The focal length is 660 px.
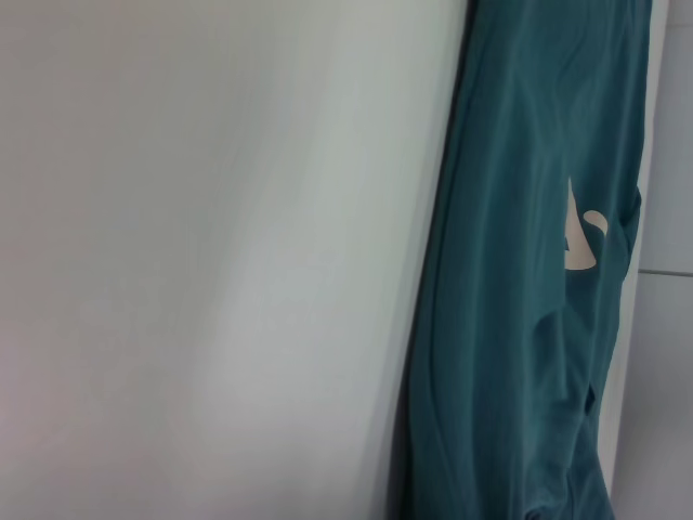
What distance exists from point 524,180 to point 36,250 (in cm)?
18.0

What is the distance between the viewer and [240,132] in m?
0.108

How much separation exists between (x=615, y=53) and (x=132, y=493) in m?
0.483

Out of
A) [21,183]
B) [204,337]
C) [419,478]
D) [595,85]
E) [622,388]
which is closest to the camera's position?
[21,183]

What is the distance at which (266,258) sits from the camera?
118mm

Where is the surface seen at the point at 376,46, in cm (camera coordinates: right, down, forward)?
(0.8, -4.9, 14.9)

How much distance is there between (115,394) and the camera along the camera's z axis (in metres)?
0.090

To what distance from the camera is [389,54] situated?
0.510ft

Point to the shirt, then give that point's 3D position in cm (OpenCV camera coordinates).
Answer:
(521,325), at (5.7, 1.9, 20.8)

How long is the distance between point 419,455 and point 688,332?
826mm

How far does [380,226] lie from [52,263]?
0.092m

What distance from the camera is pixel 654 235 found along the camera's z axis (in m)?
0.924

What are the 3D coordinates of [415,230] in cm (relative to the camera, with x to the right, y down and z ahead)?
(2.1, -0.9, 17.9)

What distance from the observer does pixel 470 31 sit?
0.206m

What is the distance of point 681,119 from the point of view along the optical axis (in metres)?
0.943

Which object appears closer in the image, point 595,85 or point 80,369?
point 80,369

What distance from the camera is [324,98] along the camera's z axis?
13.1cm

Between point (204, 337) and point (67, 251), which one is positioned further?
point (204, 337)
